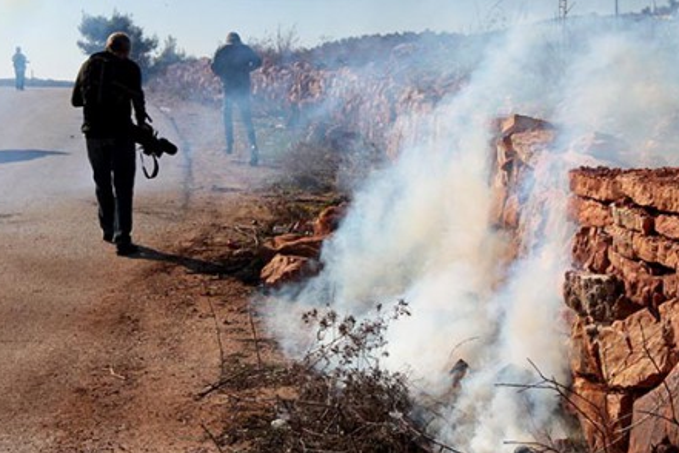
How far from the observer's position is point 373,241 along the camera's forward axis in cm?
820

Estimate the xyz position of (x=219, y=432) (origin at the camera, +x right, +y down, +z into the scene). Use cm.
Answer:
(-62, 106, 521)

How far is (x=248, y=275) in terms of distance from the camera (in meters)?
8.62

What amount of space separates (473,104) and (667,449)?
19.4 feet

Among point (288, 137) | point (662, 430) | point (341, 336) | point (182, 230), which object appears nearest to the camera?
point (662, 430)

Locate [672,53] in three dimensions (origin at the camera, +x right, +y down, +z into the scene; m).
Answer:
(3.33, -1.73, 9.46)

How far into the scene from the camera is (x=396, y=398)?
5.00 meters

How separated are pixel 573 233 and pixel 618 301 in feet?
3.03

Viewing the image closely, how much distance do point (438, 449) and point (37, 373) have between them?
264 centimetres

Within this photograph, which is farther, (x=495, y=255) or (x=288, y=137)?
(x=288, y=137)

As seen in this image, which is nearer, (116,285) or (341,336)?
(341,336)

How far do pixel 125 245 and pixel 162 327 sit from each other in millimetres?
2338

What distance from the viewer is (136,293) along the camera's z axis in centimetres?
798

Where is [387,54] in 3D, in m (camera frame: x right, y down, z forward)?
(0.81, -2.87, 16.06)

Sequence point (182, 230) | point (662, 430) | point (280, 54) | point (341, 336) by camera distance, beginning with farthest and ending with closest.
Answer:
point (280, 54) > point (182, 230) > point (341, 336) > point (662, 430)

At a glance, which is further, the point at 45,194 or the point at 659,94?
the point at 45,194

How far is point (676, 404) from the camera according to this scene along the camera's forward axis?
3705 millimetres

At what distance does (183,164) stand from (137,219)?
13.8 ft

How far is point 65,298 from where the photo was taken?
25.4ft

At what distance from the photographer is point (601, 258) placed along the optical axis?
4.85 metres

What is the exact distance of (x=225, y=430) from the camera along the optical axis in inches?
205

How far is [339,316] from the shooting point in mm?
6971

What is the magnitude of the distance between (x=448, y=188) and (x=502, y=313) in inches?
101
